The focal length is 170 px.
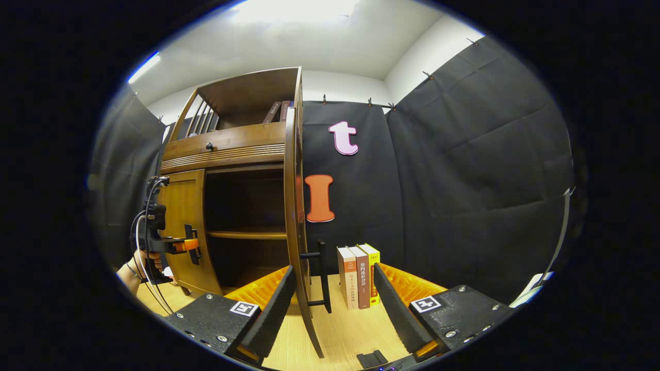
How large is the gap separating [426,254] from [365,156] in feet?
2.832

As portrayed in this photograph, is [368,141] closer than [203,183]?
No

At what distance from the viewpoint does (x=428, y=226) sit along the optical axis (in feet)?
2.819

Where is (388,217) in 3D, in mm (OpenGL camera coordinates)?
(386, -212, -1056)

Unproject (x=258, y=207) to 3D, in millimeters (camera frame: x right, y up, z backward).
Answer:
(-392, -112, -826)

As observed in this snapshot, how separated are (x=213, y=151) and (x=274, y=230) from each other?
40.3 centimetres

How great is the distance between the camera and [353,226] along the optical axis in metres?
1.035

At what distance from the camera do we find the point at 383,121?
1231 millimetres

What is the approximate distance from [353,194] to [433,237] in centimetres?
60.9

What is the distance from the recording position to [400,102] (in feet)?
3.708

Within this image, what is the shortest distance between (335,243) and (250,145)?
2.712 ft

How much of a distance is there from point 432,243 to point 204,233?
1110 mm

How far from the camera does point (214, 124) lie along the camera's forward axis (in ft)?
2.825

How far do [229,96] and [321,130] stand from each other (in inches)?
28.11

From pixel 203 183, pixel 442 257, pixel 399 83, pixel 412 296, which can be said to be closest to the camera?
pixel 412 296

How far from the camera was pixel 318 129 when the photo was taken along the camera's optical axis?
1140mm

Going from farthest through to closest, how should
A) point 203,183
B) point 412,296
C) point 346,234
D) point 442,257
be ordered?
1. point 346,234
2. point 442,257
3. point 203,183
4. point 412,296

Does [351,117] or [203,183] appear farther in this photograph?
[351,117]

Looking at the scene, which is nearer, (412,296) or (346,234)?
(412,296)

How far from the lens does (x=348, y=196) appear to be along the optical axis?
3.509 feet

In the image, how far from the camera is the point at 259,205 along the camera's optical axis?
2.716 ft

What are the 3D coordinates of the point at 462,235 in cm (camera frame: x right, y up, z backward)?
(67.0, -26.4, -61.5)

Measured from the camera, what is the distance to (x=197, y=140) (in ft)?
1.454
